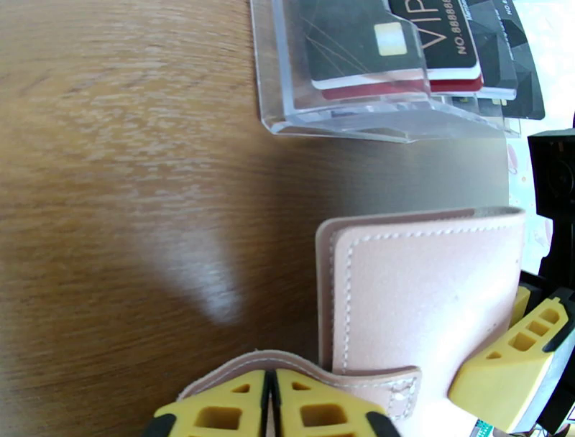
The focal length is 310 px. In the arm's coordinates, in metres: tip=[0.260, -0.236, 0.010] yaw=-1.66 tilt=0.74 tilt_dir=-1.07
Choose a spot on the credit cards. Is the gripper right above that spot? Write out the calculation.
Credit cards: pixel (392, 43)
Where the gripper would land: (270, 368)
Error right in the picture ~ 0.011 m
Error up in the picture ~ 0.098 m
Picture right, in the arm's axes = (cos(yaw), sin(yaw)) = (cos(-1.66), sin(-1.66)) = (-0.089, -0.996)
Picture up, in the arm's axes = (-sin(yaw), cos(yaw)) = (0.996, -0.089)
Move = error right * picture right + error up * picture up = 0.011 * (-0.089, -0.996) + 0.098 * (0.996, -0.089) = (0.097, -0.020) m
Goal = tip + move = (0.260, -0.236) + (0.097, -0.020) = (0.357, -0.256) m
Distance to move = sqrt(0.097**2 + (-0.020)**2) = 0.099 m
Lined up (within 0.02 m)? 0.099 >= 0.02, so no
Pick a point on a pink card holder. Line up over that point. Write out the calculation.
Pink card holder: pixel (424, 287)
Where the gripper would land: (270, 368)
Error right in the picture ~ 0.024 m
Error up in the picture ~ 0.033 m
Picture right, in the arm's axes = (cos(yaw), sin(yaw)) = (cos(-1.66), sin(-1.66)) = (-0.089, -0.996)
Picture up, in the arm's axes = (-sin(yaw), cos(yaw)) = (0.996, -0.089)
Move = error right * picture right + error up * picture up = 0.024 * (-0.089, -0.996) + 0.033 * (0.996, -0.089) = (0.031, -0.027) m
Goal = tip + move = (0.260, -0.236) + (0.031, -0.027) = (0.291, -0.263) m
Distance to move = sqrt(0.031**2 + (-0.027)**2) = 0.041 m
Lined up to begin with (within 0.02 m)? 0.041 >= 0.02, so no
